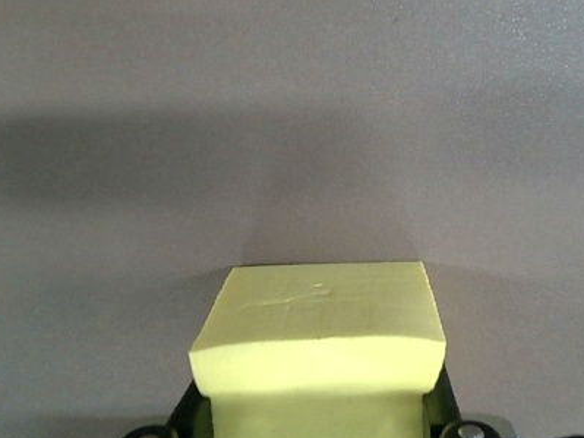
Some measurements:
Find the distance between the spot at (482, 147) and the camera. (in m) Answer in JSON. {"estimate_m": 0.172}
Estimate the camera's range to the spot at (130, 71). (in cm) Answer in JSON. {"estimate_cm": 18.1}
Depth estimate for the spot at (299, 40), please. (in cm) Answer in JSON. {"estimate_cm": 17.1}
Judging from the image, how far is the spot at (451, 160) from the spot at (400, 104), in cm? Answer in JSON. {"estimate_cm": 2.4}
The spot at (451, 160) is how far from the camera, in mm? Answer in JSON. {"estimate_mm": 175}
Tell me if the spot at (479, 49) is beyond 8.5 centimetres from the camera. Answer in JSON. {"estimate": true}
